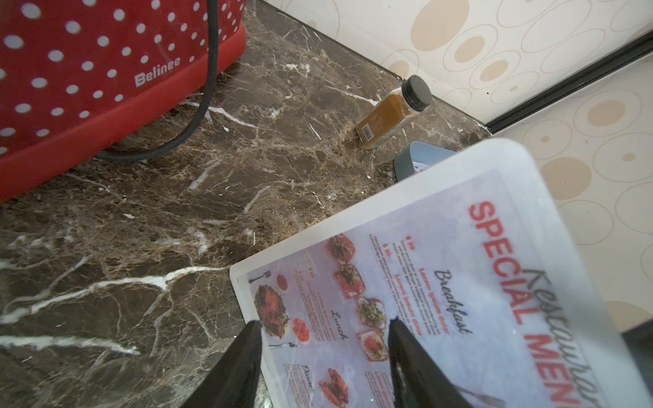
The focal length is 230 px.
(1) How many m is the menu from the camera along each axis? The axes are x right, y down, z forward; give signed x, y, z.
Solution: (0.048, 0.024, 0.094)
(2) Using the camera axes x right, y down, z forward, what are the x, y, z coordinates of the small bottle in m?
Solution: (0.106, -0.123, 0.292)
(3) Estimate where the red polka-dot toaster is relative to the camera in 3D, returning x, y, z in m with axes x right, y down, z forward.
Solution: (-0.135, -0.081, 0.139)
